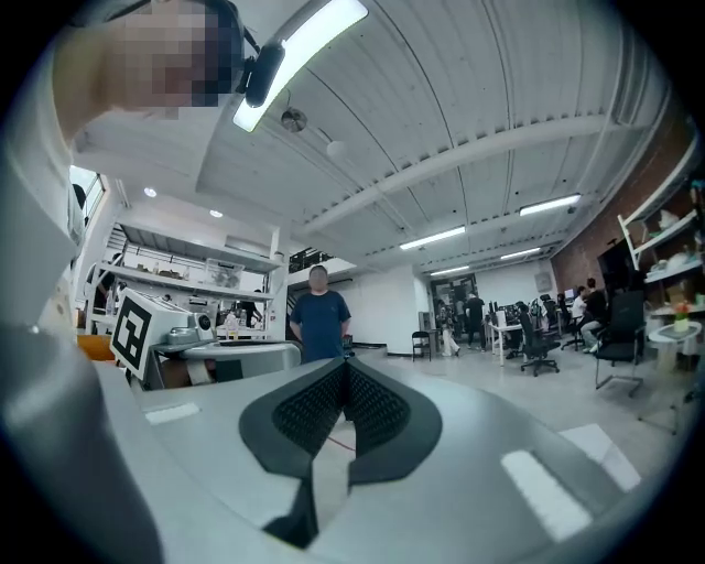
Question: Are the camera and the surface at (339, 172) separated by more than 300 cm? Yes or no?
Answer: no

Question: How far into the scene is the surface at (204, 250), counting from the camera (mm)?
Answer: 1485

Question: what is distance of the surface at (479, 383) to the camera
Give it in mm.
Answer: 1957

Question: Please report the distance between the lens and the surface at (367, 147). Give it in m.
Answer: 1.556

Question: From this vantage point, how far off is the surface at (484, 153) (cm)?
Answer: 125.2

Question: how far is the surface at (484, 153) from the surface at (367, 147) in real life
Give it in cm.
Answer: 129.3

